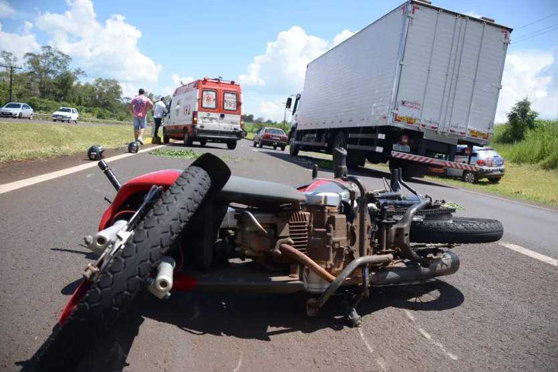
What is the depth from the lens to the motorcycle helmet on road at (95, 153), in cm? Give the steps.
Opposite edges: (87, 151), (104, 151)
True span across the view ≈ 13.0 cm
Span in pixels = 104 - 87 = 17 px
Focal length ≈ 440 px
Depth = focal length · true span / span in pixels = 440 · 13.0 / 17 = 336.5 cm
